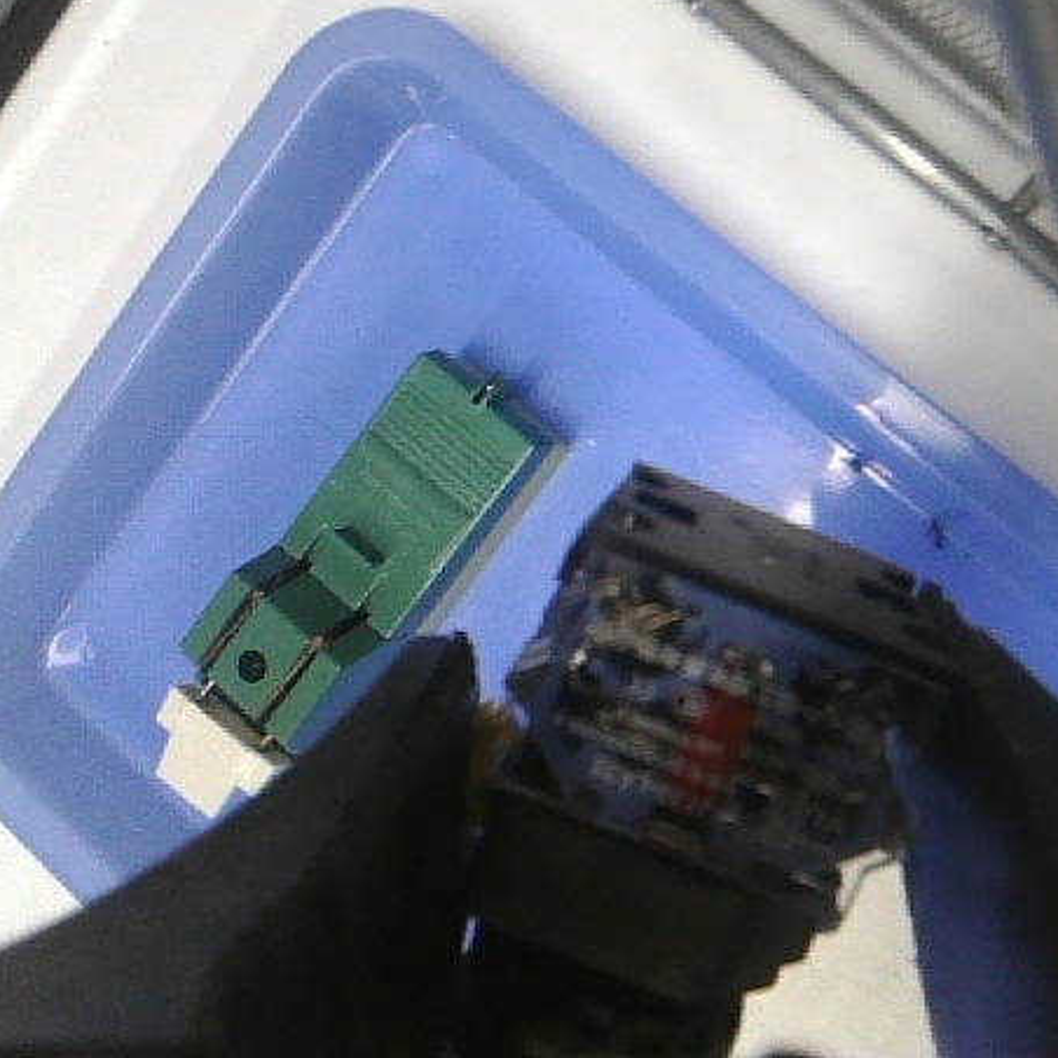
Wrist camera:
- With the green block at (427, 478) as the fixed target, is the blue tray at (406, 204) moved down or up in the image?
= down
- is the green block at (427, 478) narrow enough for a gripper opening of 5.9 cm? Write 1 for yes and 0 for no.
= 1
